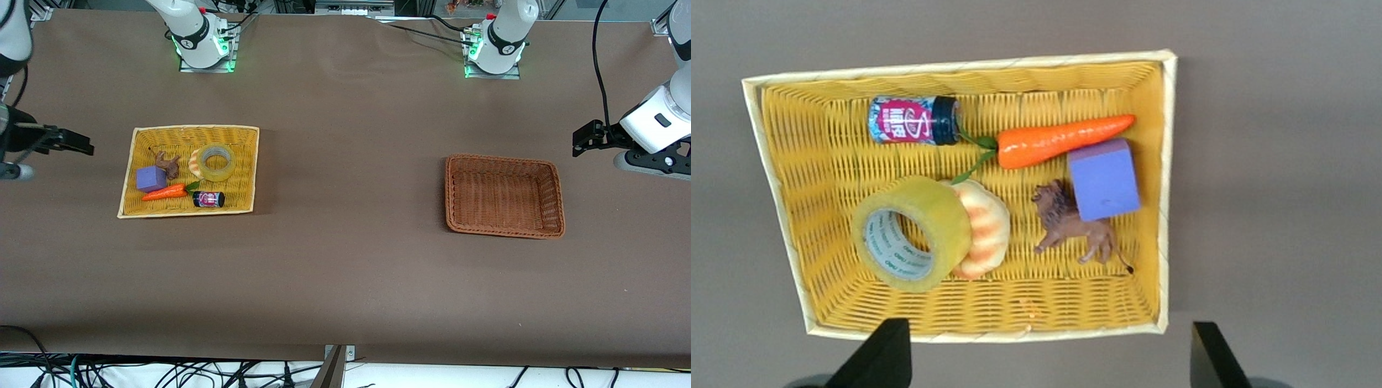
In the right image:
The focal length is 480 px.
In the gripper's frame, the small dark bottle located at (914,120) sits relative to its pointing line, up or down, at 6 cm up.
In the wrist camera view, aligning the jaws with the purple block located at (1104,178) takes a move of 3 cm right and 1 cm up.
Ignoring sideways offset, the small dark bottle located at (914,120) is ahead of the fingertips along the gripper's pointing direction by 30 cm.
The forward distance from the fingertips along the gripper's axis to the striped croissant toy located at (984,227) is 33 cm.
